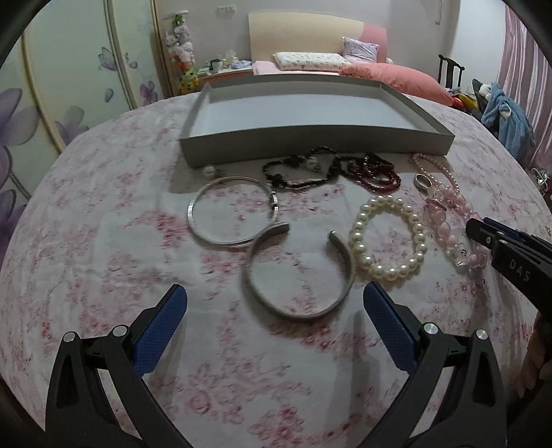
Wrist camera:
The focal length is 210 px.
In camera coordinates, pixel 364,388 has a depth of 0.08 m.
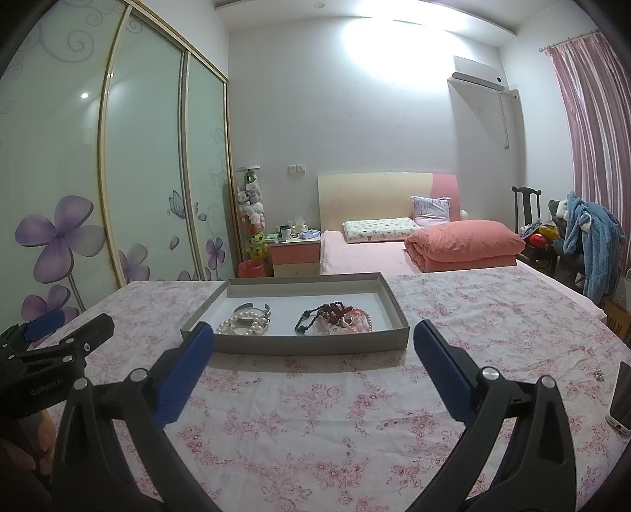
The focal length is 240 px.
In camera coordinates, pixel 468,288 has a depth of 0.44 m.
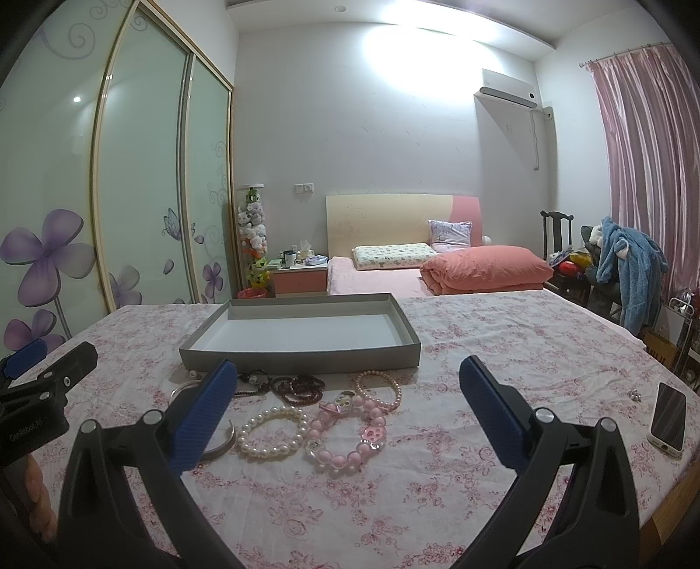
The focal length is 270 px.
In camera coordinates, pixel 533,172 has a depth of 2.34 m.
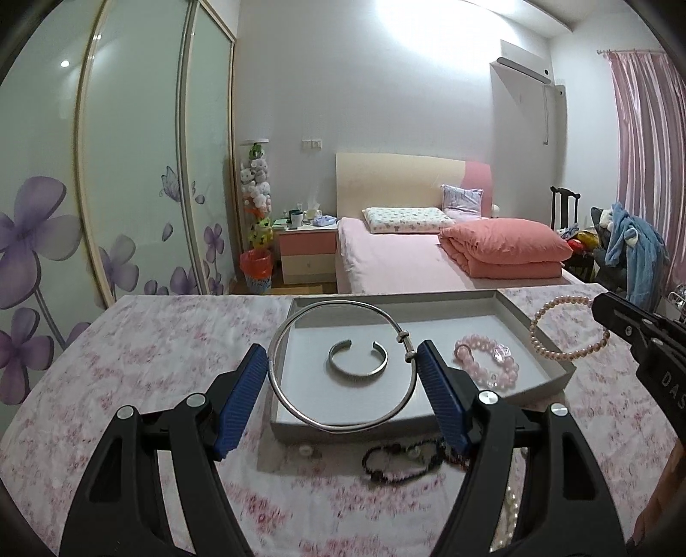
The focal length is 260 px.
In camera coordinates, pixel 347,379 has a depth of 0.27 m.
